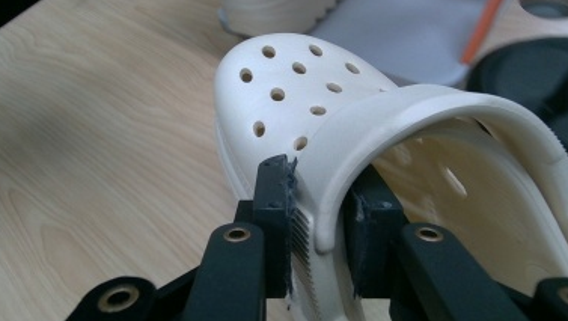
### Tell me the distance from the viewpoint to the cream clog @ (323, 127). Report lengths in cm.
10.1

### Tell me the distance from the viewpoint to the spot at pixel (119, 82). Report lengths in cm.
32.5

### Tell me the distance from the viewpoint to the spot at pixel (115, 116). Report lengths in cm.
29.9

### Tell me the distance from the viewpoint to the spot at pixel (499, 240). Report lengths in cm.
11.3

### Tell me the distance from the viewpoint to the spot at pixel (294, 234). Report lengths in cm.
8.8

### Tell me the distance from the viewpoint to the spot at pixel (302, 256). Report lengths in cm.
8.5

